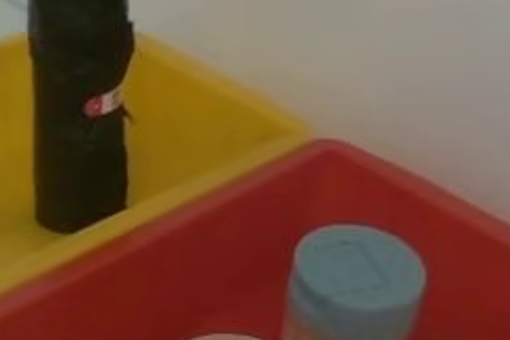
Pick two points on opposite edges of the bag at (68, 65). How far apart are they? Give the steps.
Actual span ≈ 4.5 cm
Opposite edges: (33, 67), (130, 63)
Span in the image = √((130 − 33)² + (67 − 63)²) = 97 px
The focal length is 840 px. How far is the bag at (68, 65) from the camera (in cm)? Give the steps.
Depth = focal length × actual span ÷ span in the image = 840 × 4.5 ÷ 97 = 39.0 cm
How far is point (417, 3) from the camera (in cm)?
42.2
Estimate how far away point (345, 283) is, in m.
0.304
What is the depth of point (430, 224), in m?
0.381
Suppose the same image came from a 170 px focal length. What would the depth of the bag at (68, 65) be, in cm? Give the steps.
Depth = focal length × actual span ÷ span in the image = 170 × 4.5 ÷ 97 = 7.9 cm
